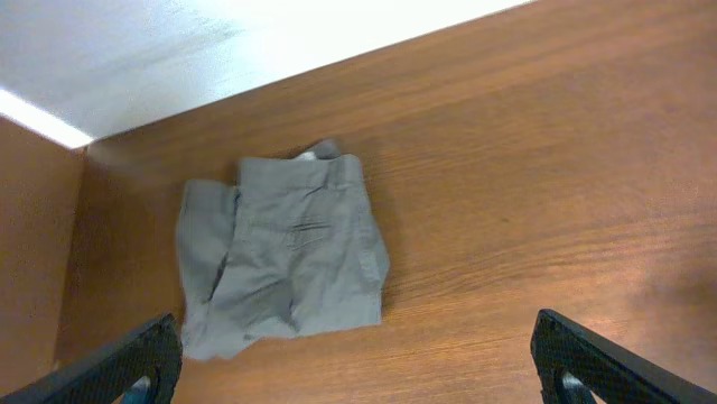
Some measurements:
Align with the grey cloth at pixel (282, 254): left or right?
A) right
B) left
B
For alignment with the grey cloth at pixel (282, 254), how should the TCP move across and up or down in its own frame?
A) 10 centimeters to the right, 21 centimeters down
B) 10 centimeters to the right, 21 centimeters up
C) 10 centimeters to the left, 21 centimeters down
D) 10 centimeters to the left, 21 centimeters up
C
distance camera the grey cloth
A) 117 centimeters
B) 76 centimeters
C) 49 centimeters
C
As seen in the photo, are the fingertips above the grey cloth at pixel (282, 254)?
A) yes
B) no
B
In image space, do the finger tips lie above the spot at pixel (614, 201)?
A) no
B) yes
A
